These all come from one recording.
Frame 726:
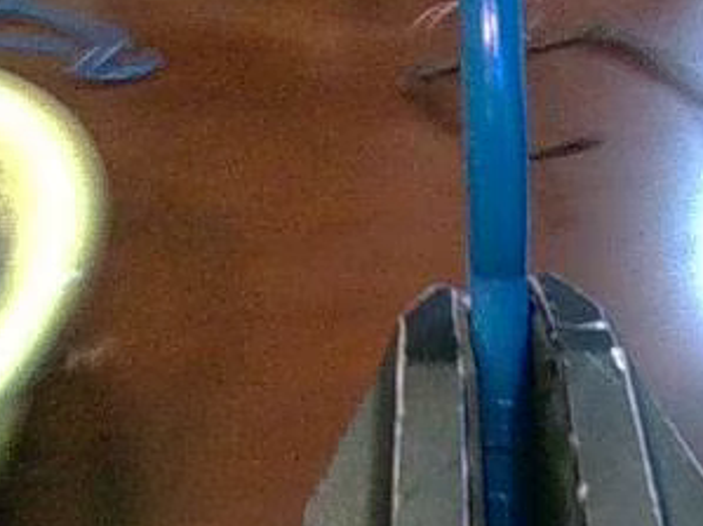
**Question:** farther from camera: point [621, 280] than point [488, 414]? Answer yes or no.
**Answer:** yes

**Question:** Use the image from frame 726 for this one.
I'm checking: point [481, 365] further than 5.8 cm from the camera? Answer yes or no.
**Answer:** yes

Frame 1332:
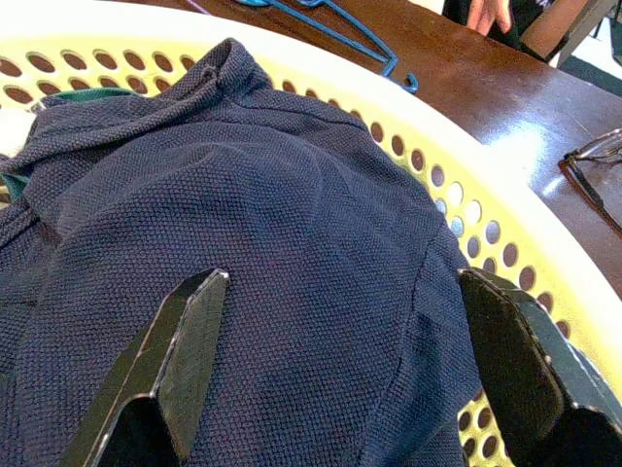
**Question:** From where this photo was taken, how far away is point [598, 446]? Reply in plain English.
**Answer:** From where the picture was taken, point [598, 446] is about 6.0 cm away.

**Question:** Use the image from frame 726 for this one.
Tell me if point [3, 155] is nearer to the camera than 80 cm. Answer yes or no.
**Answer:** yes

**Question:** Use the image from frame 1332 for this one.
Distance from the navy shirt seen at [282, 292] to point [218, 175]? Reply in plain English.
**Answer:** The navy shirt seen at [282, 292] lies at a distance from point [218, 175] of about 3.8 cm.

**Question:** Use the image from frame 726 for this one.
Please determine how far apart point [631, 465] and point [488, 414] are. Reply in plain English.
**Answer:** As the crow flies, point [631, 465] to point [488, 414] is 1.9 cm.

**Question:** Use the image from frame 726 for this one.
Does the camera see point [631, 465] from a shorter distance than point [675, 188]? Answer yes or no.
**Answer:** yes

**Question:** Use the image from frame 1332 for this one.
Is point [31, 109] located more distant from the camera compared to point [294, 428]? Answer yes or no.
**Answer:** yes

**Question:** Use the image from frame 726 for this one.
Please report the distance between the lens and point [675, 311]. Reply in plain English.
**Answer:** Looking through the camera, point [675, 311] is about 37.2 cm away.

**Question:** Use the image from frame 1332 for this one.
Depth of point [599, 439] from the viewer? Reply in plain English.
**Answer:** From where the picture was taken, point [599, 439] is about 6.0 cm away.

